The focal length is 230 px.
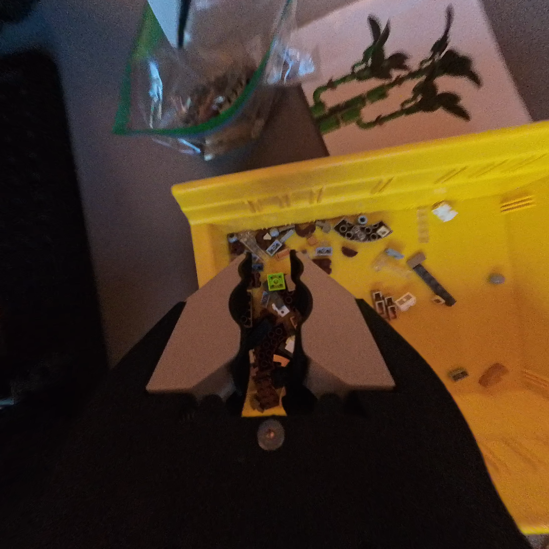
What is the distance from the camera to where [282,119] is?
0.231 meters

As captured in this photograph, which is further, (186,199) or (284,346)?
(284,346)

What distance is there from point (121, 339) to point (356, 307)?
0.846ft

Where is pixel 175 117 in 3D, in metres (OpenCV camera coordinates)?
(-0.077, -0.123, 0.180)

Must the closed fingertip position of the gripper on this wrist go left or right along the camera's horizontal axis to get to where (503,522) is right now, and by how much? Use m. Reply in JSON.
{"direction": "right", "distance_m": 0.043}

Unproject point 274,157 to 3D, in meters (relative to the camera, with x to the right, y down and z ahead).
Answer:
(0.000, -0.117, 0.232)

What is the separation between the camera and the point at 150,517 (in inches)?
1.56

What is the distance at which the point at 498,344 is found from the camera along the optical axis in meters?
0.214

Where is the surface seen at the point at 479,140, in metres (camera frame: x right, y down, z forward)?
(0.110, -0.072, 0.123)

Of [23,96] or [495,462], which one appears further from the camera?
[23,96]

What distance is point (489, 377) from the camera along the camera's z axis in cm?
21.0

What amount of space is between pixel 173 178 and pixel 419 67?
264 mm

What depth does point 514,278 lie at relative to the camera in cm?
21.2

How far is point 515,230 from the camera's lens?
0.205 m

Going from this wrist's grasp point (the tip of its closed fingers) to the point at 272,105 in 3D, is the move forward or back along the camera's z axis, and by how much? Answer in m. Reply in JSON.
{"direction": "forward", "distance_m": 0.079}

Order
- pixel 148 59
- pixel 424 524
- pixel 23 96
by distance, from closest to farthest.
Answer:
pixel 424 524, pixel 148 59, pixel 23 96

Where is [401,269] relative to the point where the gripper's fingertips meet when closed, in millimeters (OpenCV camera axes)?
(122, 8, 67)

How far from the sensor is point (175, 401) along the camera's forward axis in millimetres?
60

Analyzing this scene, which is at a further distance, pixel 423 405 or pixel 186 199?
pixel 186 199

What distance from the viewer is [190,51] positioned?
0.133 metres

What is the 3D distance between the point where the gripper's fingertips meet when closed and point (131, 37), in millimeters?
293

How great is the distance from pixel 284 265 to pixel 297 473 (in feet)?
0.632

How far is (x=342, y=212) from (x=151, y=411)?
0.198m

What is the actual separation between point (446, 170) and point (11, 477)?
16.09 inches

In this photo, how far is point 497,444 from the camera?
0.166 metres

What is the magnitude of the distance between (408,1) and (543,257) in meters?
0.265

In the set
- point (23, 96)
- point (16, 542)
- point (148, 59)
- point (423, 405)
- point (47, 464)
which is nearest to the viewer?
point (423, 405)
